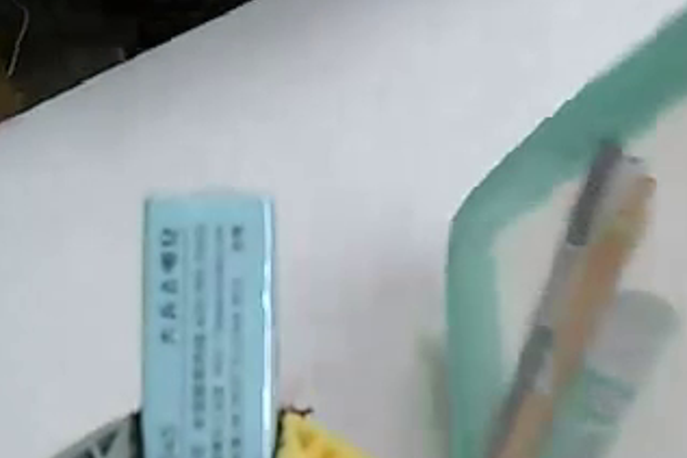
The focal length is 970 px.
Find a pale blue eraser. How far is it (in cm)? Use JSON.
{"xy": [209, 315], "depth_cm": 13.2}
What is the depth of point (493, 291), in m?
0.34
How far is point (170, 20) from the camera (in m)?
0.70
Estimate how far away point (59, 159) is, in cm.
52.9
